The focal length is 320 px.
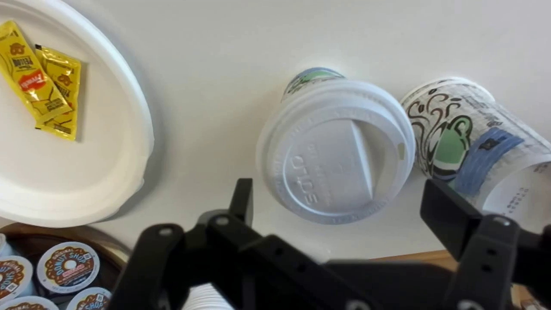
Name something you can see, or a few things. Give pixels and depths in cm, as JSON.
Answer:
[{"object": "lid", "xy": [333, 165], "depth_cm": 17.2}]

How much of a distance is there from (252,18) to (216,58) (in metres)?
0.04

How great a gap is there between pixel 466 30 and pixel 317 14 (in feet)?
0.40

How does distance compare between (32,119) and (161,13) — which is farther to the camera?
(32,119)

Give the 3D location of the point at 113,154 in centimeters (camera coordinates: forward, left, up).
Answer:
(30.5, 15.8, 0.2)

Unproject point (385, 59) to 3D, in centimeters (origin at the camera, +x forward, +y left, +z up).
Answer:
(26.5, -9.0, 8.2)

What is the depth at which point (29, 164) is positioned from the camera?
309mm

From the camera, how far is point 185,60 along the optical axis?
0.872 ft

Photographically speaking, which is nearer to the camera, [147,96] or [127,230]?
[147,96]

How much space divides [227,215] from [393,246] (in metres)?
0.30

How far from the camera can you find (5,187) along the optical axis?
0.32 m

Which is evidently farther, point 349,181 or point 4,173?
point 4,173

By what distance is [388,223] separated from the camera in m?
0.35

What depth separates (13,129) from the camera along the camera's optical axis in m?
0.29

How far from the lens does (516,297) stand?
0.32 metres

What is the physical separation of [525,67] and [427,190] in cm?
20.0

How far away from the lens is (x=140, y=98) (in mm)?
263

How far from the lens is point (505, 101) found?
28.2 cm
